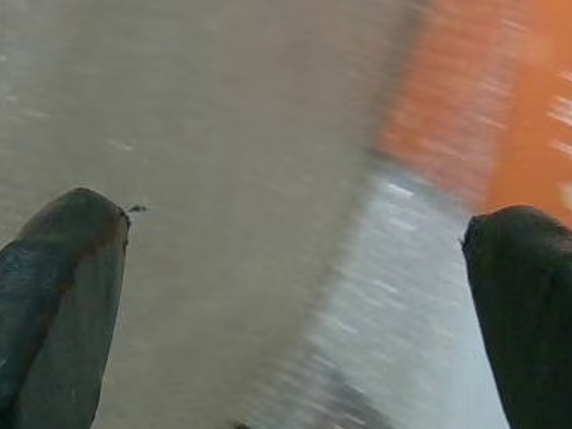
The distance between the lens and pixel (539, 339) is 8.0 centimetres.
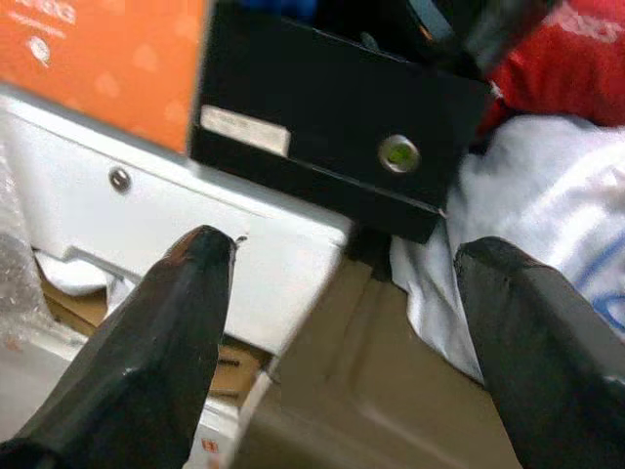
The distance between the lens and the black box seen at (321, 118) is 28.5 centimetres.
